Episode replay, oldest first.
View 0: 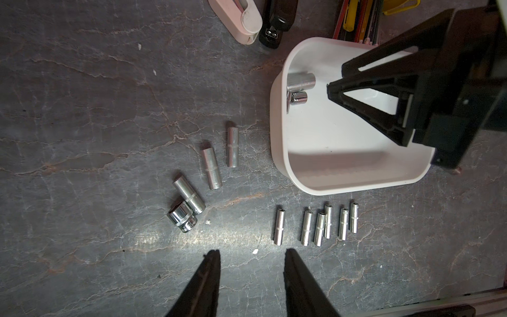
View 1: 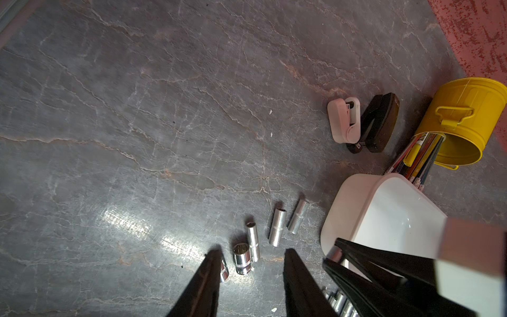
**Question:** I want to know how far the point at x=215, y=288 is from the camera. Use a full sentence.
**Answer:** From where the picture was taken, the point at x=215, y=288 is about 3.3 inches away.

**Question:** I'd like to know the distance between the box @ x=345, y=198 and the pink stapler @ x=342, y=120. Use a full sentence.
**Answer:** The 3D distance between the box @ x=345, y=198 and the pink stapler @ x=342, y=120 comes to 4.3 inches.

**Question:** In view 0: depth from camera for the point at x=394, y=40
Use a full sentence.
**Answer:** Along the camera's viewing axis, the point at x=394, y=40 is 6.0 inches out.

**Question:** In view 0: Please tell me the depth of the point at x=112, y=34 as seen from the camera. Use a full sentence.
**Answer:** The camera sees the point at x=112, y=34 at a depth of 7.7 inches.

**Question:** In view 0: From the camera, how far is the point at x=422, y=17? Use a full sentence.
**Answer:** Measured from the camera, the point at x=422, y=17 is 13.0 inches away.

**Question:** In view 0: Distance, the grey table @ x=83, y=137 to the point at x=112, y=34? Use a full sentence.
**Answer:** A string stretched from the grey table @ x=83, y=137 to the point at x=112, y=34 would measure 4.3 inches.

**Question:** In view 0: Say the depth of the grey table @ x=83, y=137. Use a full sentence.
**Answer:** The picture puts the grey table @ x=83, y=137 at a depth of 7.5 inches.

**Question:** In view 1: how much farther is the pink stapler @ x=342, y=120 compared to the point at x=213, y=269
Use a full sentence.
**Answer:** Behind the point at x=213, y=269, at a greater camera distance, sits the pink stapler @ x=342, y=120, by 7.2 inches.

